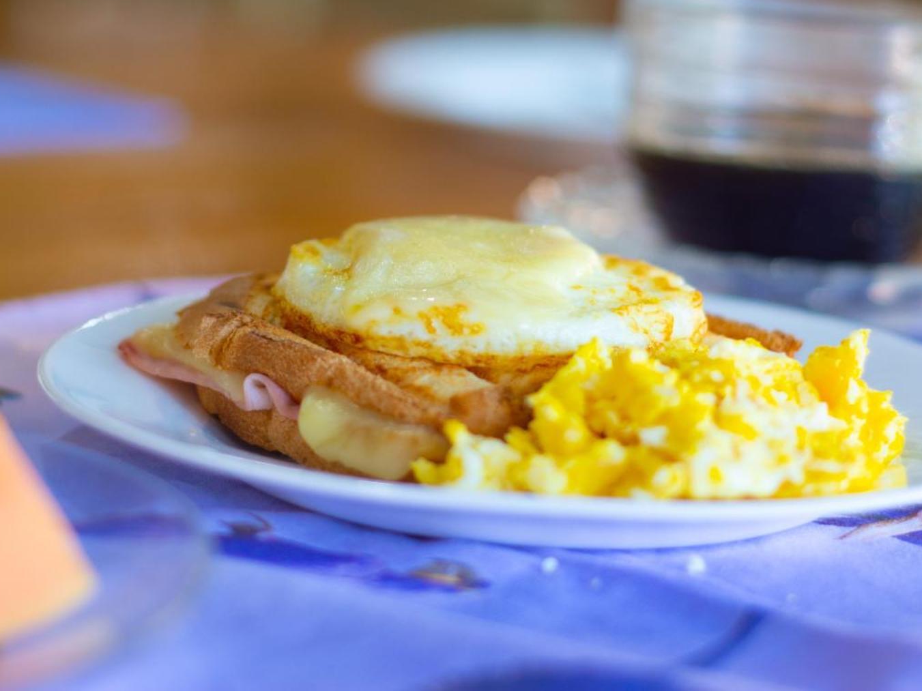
[request] What's the camera depth reading for the sandwich? A rough figure will do. Tell me briefly.
[reply] Looks like 0.44 meters.
[request] Which is the far one, the glass cup of coffee or the scrambled egg at (690, 425)? Tell me briefly.
[reply] Probably the glass cup of coffee.
[request] Can you estimate how long the scrambled egg at (690, 425) is? A rough figure will do. Tell me briefly.
[reply] 0.09 meters or so.
[request] What is the length of the sandwich at its widest or tallest, whichever is longer? A rough figure will do. Tell me briefly.
[reply] 0.12 meters.
[request] Distance between the sandwich at (413, 336) and the glass cup of coffee at (801, 114) please
A rough figure will do. Tell me briefly.
[reply] Looks like 0.23 meters.
